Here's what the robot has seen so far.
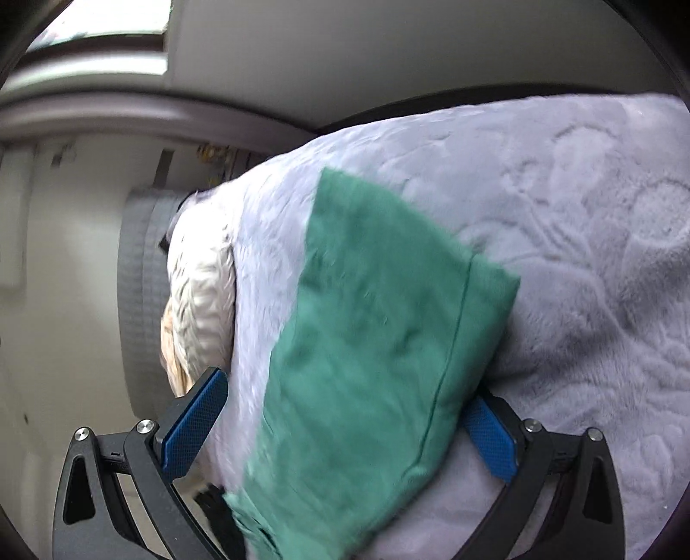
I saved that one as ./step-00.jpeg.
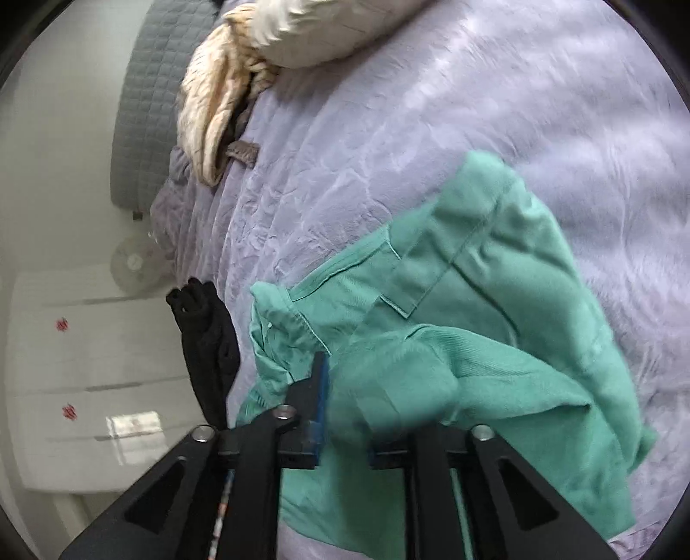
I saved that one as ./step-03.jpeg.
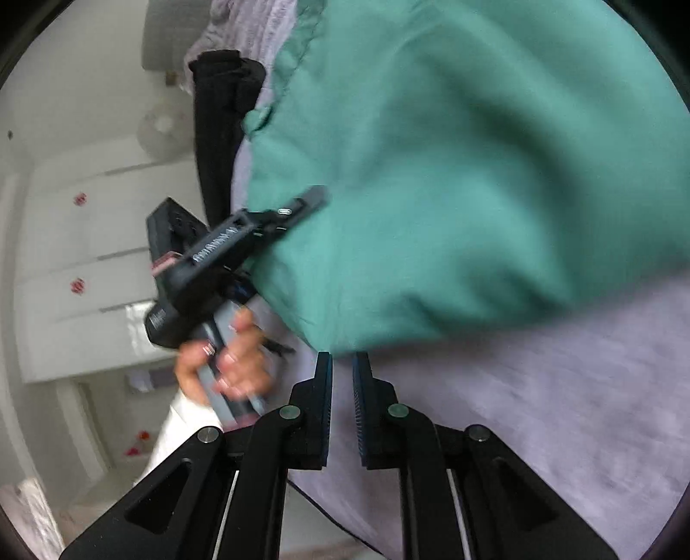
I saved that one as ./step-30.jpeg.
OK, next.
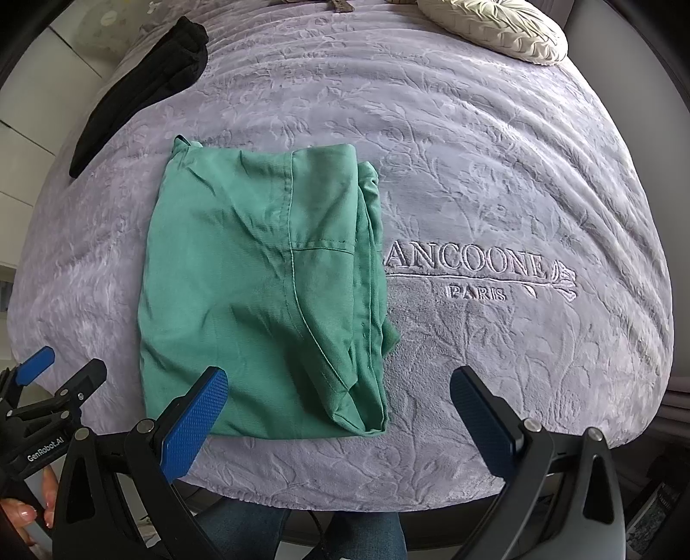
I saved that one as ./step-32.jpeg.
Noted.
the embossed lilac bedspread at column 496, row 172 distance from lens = 23.3 cm
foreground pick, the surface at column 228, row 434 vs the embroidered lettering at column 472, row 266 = the surface at column 228, row 434
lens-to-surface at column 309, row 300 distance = 18.6 cm
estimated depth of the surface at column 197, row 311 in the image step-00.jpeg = 36.2 cm
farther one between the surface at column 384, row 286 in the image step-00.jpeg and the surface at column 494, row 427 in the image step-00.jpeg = the surface at column 384, row 286 in the image step-00.jpeg
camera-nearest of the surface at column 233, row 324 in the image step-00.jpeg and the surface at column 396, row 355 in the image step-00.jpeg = the surface at column 396, row 355 in the image step-00.jpeg
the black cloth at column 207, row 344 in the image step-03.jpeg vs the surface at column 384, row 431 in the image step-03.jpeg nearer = the surface at column 384, row 431 in the image step-03.jpeg
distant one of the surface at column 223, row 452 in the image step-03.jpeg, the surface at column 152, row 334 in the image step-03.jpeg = the surface at column 152, row 334 in the image step-03.jpeg
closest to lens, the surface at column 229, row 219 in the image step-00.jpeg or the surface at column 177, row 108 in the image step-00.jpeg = the surface at column 229, row 219 in the image step-00.jpeg
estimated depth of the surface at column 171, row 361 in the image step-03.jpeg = 178.9 cm
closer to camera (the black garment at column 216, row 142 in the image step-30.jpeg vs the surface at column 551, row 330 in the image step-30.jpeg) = the surface at column 551, row 330 in the image step-30.jpeg
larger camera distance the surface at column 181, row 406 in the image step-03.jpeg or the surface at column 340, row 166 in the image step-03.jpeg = the surface at column 181, row 406 in the image step-03.jpeg
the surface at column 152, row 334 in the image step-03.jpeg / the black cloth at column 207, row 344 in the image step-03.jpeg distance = 181.7 cm
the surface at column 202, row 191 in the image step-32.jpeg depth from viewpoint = 22.6 cm
